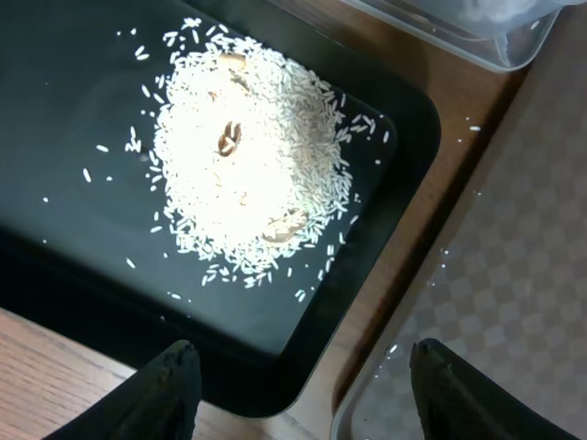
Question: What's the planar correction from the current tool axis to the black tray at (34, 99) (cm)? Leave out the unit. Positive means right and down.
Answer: -14.6, -3.7

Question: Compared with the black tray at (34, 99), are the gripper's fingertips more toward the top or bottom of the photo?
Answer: bottom

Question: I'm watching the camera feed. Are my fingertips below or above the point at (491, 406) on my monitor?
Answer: above

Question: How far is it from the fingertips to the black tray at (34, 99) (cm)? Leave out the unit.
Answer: 21.3

